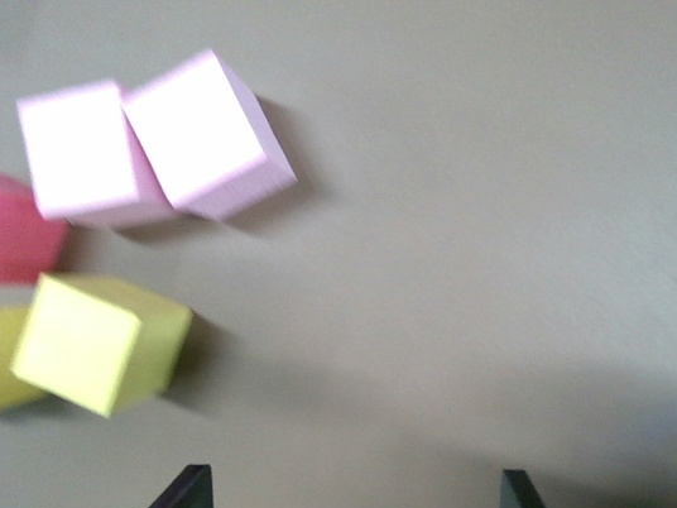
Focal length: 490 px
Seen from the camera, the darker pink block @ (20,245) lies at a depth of 308 millimetres.
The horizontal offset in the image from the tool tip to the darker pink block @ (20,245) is 223 millimetres to the left.
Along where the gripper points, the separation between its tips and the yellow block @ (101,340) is 109 millimetres.
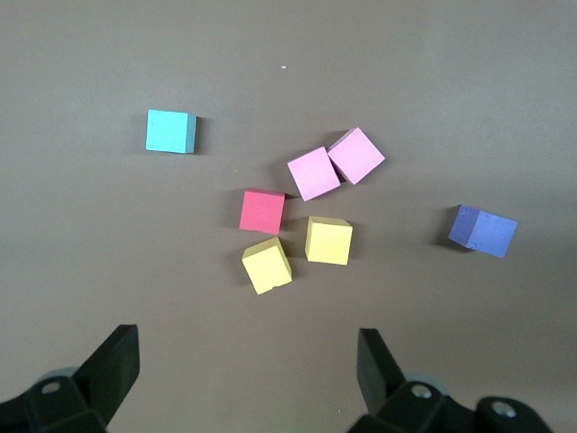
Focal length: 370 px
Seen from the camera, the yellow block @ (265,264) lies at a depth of 580 millimetres.
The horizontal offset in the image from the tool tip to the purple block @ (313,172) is 70 millimetres to the right.
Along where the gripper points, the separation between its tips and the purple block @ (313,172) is 400 millimetres.
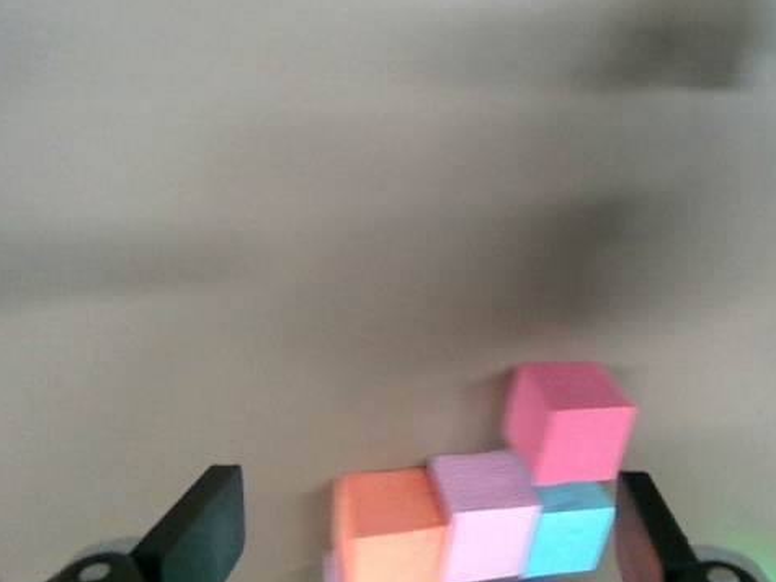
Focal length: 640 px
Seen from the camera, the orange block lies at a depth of 406 millimetres.
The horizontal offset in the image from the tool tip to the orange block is 41 millimetres to the left.
